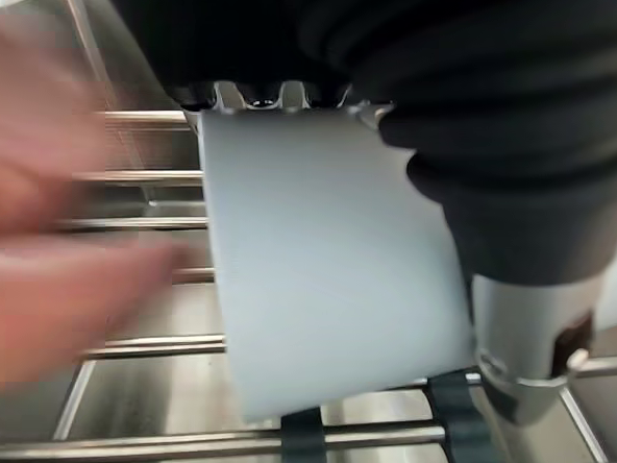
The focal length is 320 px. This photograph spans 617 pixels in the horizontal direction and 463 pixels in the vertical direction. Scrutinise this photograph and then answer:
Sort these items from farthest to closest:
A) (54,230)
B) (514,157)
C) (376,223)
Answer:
(54,230), (376,223), (514,157)

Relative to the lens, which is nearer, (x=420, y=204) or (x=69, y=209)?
(x=420, y=204)

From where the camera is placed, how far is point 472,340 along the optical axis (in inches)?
3.49

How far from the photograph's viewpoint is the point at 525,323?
7.2cm

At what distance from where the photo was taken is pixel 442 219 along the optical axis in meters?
0.082

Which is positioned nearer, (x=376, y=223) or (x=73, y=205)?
(x=376, y=223)

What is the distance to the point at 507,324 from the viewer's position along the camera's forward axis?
7.4cm

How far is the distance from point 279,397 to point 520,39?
88mm

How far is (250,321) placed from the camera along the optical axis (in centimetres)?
8.0

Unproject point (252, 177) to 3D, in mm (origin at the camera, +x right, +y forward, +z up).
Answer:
(-15, 85, 14)

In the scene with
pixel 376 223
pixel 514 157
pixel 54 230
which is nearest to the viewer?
pixel 514 157

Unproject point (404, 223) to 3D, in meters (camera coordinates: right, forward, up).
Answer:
(0.024, 0.081, 0.002)

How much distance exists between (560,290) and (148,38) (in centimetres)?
10.0

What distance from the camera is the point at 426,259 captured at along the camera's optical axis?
81 mm

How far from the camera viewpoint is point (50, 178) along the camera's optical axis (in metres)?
0.106

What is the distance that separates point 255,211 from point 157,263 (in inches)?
1.84

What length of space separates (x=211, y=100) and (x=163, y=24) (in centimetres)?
3.3

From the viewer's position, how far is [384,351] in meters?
0.085

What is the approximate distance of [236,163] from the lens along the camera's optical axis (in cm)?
8.6

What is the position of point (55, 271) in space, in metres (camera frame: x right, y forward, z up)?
(-0.070, 0.090, -0.011)

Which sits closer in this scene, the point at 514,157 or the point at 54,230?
the point at 514,157

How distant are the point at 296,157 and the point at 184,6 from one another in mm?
38
